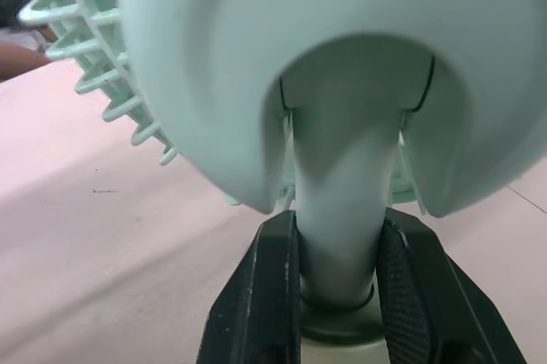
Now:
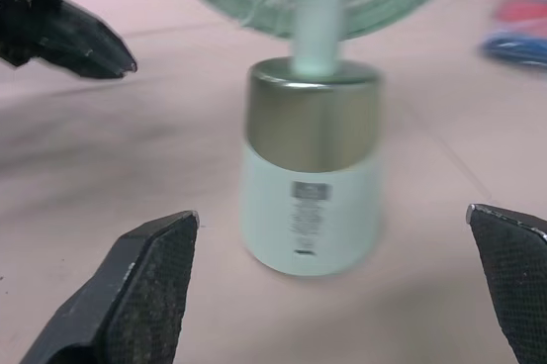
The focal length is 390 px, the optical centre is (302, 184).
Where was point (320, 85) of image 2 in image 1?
moved
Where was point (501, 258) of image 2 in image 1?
on the gripper
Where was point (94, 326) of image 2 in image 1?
on the gripper
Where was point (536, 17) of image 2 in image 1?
out of view
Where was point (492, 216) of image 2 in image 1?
on the gripper
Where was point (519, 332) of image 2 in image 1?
on the gripper
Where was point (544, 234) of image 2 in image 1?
on the gripper
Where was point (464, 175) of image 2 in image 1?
out of view
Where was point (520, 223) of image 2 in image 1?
on the gripper
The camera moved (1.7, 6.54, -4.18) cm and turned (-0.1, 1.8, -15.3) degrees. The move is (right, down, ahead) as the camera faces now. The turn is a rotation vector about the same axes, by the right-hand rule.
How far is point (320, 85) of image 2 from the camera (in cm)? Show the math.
In image 1: it moved, so can't triangulate
Depth: about 15.0 cm
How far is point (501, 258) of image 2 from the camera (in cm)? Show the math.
In image 1: it moves with the camera, so can't triangulate
Depth: about 8.4 cm
